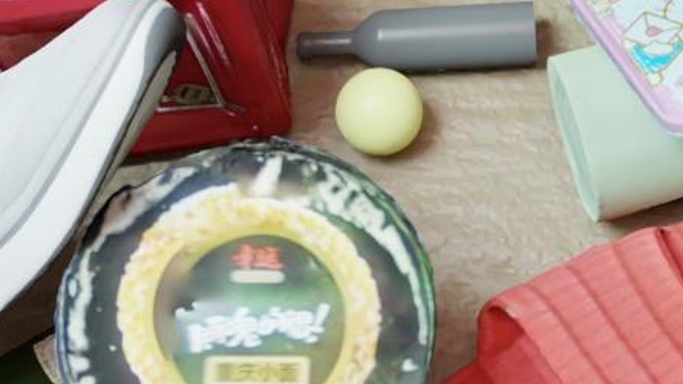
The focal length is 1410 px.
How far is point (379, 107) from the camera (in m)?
0.624
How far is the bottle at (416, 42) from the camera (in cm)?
66.3
